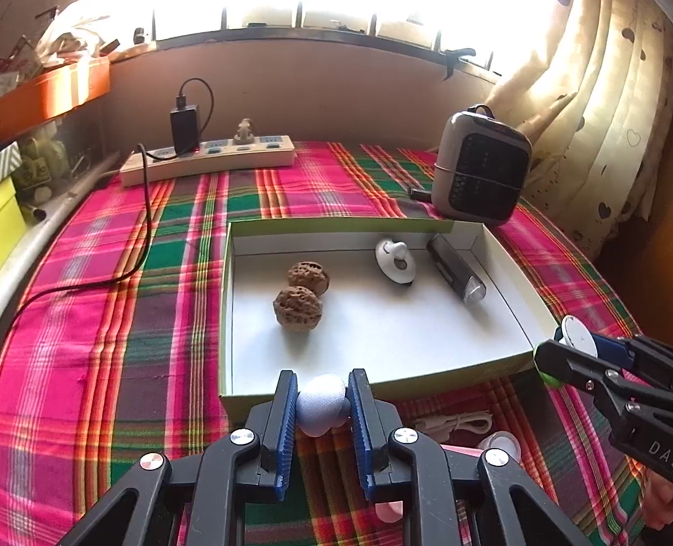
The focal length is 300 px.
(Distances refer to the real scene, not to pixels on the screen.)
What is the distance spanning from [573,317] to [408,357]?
11.3 centimetres

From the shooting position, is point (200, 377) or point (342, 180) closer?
point (200, 377)

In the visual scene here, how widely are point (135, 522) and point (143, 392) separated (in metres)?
0.14

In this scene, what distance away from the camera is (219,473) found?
5.6cm

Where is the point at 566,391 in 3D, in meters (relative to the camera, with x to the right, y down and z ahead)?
(0.194, 0.092, 0.181)

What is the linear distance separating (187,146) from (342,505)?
43.2 centimetres

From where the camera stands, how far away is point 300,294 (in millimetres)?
183

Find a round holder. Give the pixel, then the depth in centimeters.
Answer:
(394, 259), 23.2 centimeters

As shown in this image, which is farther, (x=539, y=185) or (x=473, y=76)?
(x=539, y=185)

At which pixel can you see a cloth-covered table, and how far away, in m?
(102, 341), 0.163 m

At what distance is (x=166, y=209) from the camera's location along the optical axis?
11.51 inches

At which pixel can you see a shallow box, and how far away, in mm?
(418, 346), 198 mm

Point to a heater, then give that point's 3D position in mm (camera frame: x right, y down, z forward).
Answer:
(482, 171), at (164, -117, 297)

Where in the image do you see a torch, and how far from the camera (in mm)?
(455, 273), 231 mm

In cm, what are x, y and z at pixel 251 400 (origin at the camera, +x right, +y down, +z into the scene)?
(-3.8, 5.8, 12.4)

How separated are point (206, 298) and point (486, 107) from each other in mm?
381

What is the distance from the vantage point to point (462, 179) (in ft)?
1.00

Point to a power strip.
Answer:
(209,159)

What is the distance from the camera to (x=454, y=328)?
21.5 centimetres

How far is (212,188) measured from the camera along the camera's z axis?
0.34 meters

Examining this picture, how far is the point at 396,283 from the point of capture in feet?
0.79

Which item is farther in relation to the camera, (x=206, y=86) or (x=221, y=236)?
(x=206, y=86)

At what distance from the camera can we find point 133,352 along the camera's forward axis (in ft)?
0.54
